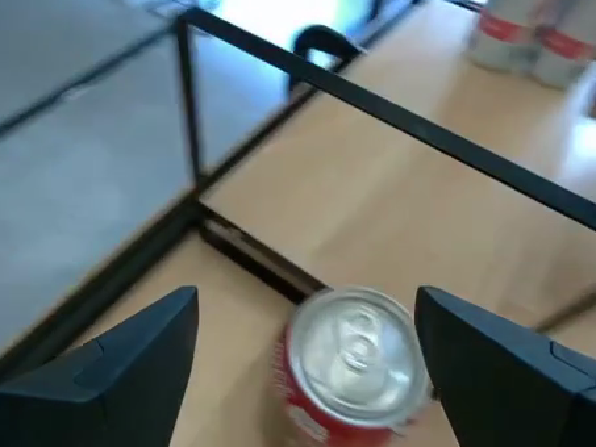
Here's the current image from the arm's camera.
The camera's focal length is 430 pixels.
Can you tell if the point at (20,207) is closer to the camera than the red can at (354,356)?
no
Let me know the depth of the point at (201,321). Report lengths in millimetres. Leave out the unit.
284
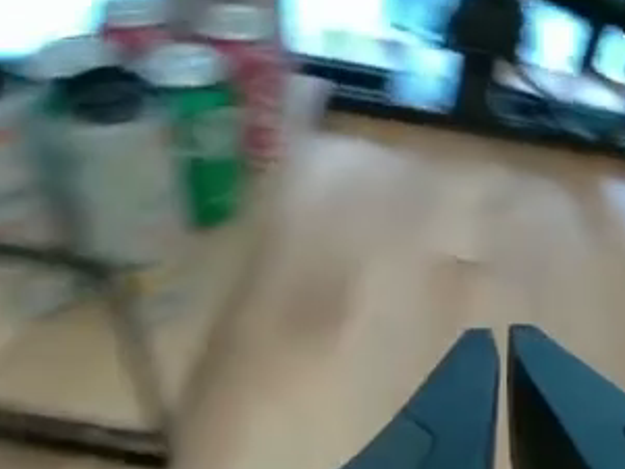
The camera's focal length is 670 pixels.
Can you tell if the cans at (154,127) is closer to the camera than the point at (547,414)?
no
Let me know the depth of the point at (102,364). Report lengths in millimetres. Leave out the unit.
431
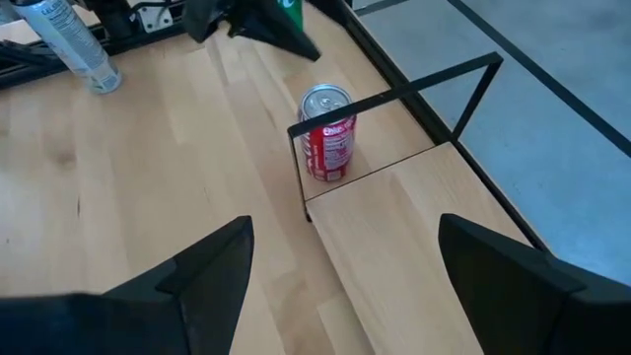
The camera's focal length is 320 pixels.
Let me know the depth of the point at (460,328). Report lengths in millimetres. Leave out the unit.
298
